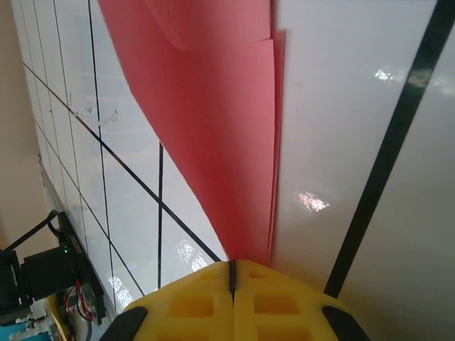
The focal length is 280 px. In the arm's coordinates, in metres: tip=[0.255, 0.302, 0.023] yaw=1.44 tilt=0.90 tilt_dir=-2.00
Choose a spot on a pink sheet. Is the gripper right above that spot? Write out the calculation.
Pink sheet: pixel (197, 67)
Spot straight below the gripper: (259, 263)
Offset right in the image ≈ -0.018 m
Offset up in the image ≈ 0.068 m
Image right, in the arm's axes = (cos(yaw), sin(yaw)) = (cos(1.44), sin(1.44)) = (0.130, 0.991)
Image up, in the arm's axes = (-sin(yaw), cos(yaw)) = (-0.991, 0.130)
Move = offset right × image right + offset up × image up = -0.018 × (0.130, 0.991) + 0.068 × (-0.991, 0.130) = (-0.070, -0.009) m
New position = tip + move = (0.255, 0.302) + (-0.070, -0.009) = (0.185, 0.293) m
Distance to move = √((-0.070)² + (-0.009)²) = 0.071 m
Lined up (within 0.02 m)? 0.071 ≥ 0.02, so no
